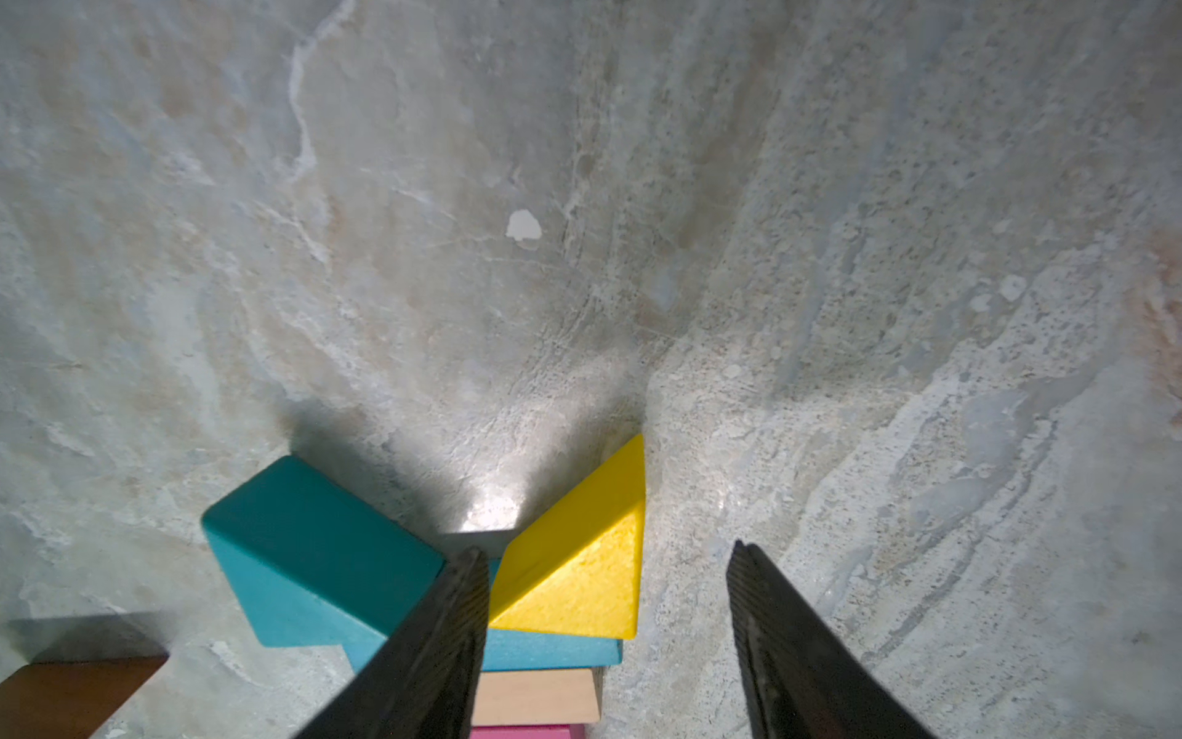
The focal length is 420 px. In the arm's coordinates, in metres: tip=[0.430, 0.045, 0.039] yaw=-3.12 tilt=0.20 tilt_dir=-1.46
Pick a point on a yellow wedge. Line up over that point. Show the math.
Yellow wedge: at (576, 576)
Where the gripper would land: (603, 583)
Offset right in the image ≈ -0.006 m
Offset up in the image ≈ 0.002 m
Image right, in the arm's axes = (cos(yaw), sin(yaw)) = (cos(-3.12), sin(-3.12)) = (-1.000, -0.022)
Image up, in the arm's axes = (-sin(yaw), cos(yaw)) = (0.022, -1.000)
Move = offset right · image right + offset up · image up = -0.006 · (-1.000, -0.022) + 0.002 · (0.022, -1.000) = (0.006, -0.002) m
Goal = tip + move = (0.430, 0.045) + (0.006, -0.002) = (0.436, 0.043) m
Distance to move = √(0.006² + (-0.002)²) = 0.006 m
Already lined up (within 0.02 m)? 0.006 < 0.02, so yes
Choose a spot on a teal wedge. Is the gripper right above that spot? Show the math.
Teal wedge: at (306, 543)
Where the gripper would land: (603, 583)
Offset right in the image ≈ -0.078 m
Offset up in the image ≈ 0.003 m
Image right, in the arm's axes = (cos(yaw), sin(yaw)) = (cos(-3.12), sin(-3.12)) = (-1.000, -0.022)
Image up, in the arm's axes = (-sin(yaw), cos(yaw)) = (0.022, -1.000)
Move = offset right · image right + offset up · image up = -0.078 · (-1.000, -0.022) + 0.003 · (0.022, -1.000) = (0.078, -0.001) m
Goal = tip + move = (0.430, 0.045) + (0.078, -0.001) = (0.508, 0.044) m
Distance to move = √(0.078² + (-0.001)²) = 0.078 m
Lined up (within 0.02 m)? 0.078 ≥ 0.02, so no
